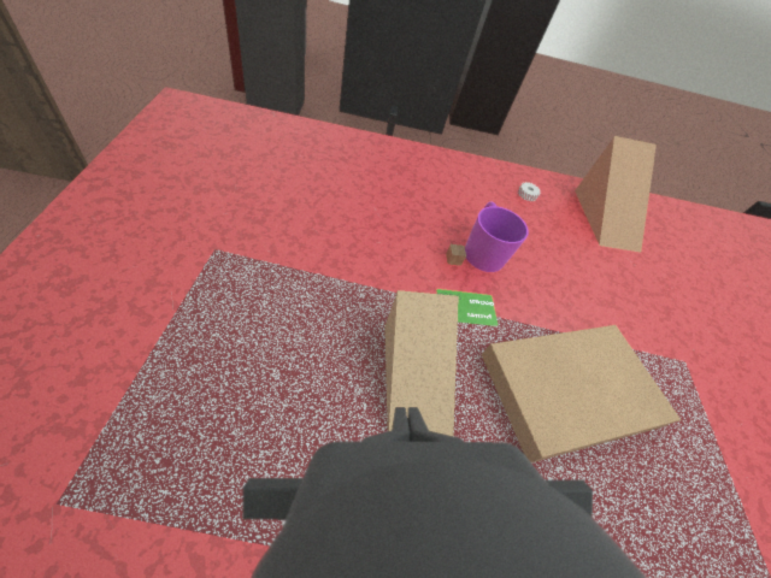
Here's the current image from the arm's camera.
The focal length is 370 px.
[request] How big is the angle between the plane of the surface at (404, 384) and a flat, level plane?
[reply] 28°
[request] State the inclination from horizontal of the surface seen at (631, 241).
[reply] 38°
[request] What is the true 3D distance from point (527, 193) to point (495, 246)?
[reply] 243 millimeters
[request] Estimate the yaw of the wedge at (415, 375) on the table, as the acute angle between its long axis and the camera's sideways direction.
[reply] 89°
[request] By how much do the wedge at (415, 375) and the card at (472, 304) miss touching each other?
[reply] 17 millimeters
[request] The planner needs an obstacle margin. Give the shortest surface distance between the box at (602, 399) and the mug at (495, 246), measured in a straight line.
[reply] 130 millimeters
